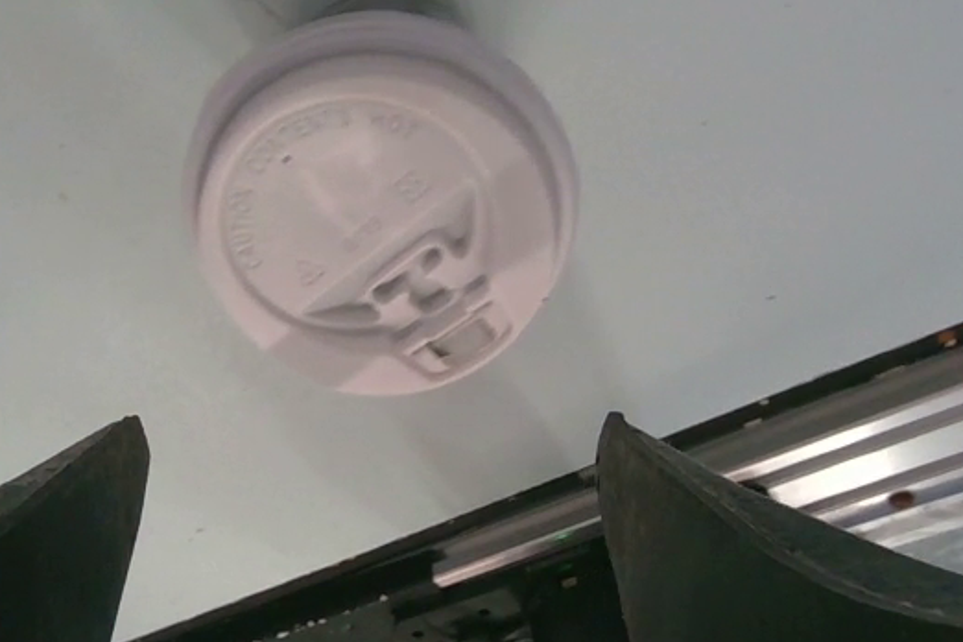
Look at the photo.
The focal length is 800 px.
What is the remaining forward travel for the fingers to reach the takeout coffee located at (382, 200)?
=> Close to 0.049 m.
